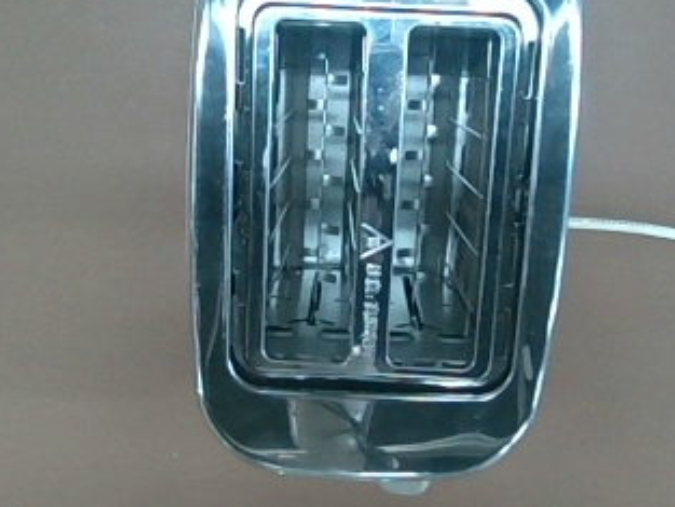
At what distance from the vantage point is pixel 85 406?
55.3 centimetres

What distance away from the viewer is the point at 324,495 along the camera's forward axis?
56.7 cm

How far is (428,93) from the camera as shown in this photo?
420 mm

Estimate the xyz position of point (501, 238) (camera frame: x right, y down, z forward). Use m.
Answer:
(0.067, -0.006, 0.343)

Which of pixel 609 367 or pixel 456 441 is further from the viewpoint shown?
pixel 609 367

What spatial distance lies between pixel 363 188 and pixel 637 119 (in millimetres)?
248

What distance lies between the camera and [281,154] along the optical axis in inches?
14.99

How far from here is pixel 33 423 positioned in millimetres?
556

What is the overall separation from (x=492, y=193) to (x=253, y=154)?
3.87 inches

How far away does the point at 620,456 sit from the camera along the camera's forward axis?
55.8 centimetres

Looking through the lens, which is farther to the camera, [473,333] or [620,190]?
[620,190]

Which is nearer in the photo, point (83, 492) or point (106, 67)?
point (106, 67)

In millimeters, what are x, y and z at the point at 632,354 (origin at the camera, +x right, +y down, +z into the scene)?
(190, 65, 541)

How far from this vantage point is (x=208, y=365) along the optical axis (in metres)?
0.35

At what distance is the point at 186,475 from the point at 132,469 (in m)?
0.04

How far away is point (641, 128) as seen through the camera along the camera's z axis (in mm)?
507

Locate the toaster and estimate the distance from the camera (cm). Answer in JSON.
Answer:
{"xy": [380, 229], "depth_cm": 33.9}

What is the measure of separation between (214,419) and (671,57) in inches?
13.57
